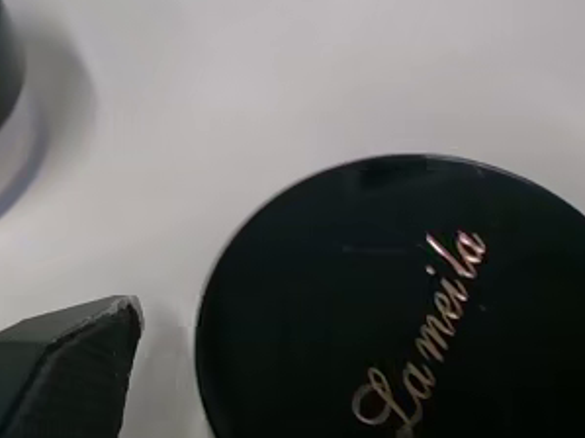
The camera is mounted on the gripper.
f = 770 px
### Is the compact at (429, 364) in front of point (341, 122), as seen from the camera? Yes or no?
yes

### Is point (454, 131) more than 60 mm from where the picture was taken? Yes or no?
yes

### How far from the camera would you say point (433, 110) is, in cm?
14.5 cm

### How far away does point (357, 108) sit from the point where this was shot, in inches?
5.7 in

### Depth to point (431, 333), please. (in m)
0.080 m

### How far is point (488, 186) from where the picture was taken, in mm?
93 mm

